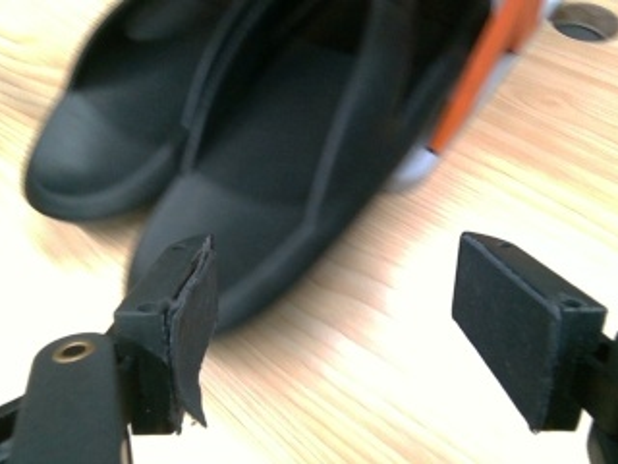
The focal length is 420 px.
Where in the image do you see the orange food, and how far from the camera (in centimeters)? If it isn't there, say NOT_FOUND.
NOT_FOUND
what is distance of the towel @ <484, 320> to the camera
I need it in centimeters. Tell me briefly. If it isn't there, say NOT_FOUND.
NOT_FOUND
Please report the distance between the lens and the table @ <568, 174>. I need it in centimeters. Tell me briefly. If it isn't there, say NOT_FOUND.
I'd say 23.8 centimeters.
